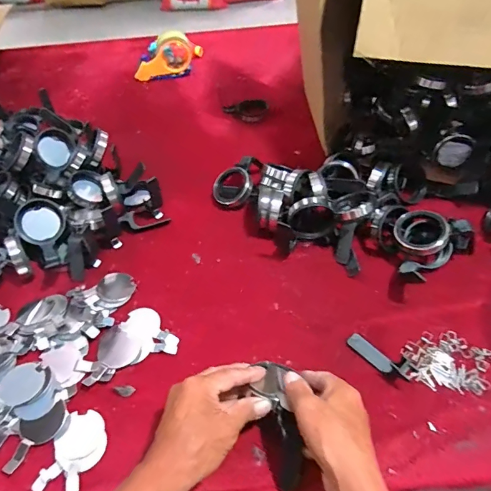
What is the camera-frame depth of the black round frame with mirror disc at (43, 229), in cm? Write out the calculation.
Edges: (44, 198), (45, 268)
Real size across the view ≈ 11.1 cm
Apparent size = √((45 - 44)² + (268 - 198)²) = 70 px
Focal length ≈ 400 px
Distance = focal length · real size / apparent size = 400 · 11.1 / 70 = 63.4 cm
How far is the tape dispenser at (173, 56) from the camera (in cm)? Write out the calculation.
Edges: (134, 78), (203, 49)
Real size across the view ≈ 19.9 cm
Apparent size = √((203 - 134)² + (78 - 49)²) = 75 px
Distance = focal length · real size / apparent size = 400 · 19.9 / 75 = 106.1 cm
